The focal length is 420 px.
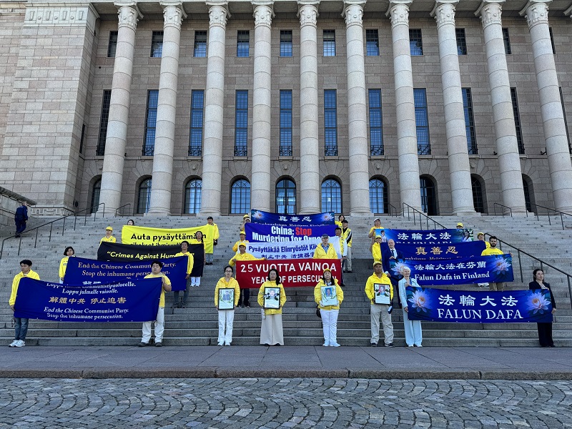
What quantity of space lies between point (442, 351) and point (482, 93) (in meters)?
29.9

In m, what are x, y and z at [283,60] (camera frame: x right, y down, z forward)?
(-0.21, -12.73, 34.78)

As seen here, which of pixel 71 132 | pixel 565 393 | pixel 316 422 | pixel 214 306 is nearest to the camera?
pixel 316 422

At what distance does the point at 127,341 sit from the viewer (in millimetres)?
11242

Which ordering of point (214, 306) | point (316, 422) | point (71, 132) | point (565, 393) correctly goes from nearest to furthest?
1. point (316, 422)
2. point (565, 393)
3. point (214, 306)
4. point (71, 132)

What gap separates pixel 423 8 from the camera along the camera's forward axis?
33.2 meters

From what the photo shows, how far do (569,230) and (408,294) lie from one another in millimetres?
15433

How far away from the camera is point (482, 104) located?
33.7 meters

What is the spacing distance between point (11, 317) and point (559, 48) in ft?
134

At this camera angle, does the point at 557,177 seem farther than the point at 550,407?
Yes

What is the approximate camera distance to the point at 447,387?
21.0ft

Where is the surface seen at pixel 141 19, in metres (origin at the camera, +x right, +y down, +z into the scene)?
(-11.86, -15.97, 34.50)

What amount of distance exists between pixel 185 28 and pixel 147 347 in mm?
31256

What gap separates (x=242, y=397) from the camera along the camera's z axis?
5750 millimetres

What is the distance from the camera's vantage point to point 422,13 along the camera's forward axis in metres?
34.3

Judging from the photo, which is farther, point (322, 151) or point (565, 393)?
point (322, 151)

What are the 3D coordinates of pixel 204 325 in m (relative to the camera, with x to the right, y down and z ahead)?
(-2.33, 3.19, 12.08)

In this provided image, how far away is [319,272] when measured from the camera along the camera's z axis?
44.6ft

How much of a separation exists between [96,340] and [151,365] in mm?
4412

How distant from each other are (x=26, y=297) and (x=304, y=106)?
2245 cm

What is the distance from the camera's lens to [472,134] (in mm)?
33500

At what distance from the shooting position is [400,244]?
16234 mm

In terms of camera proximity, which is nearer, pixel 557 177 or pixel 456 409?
pixel 456 409
